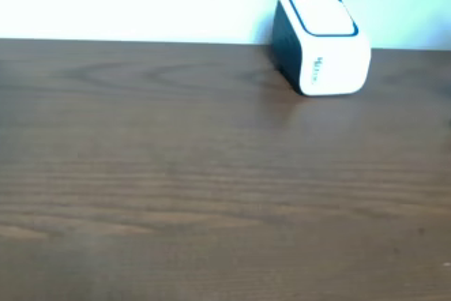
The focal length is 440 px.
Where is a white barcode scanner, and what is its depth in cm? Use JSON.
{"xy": [322, 49], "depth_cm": 48.1}
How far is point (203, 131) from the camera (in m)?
0.436
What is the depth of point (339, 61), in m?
0.493
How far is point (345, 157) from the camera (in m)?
0.428
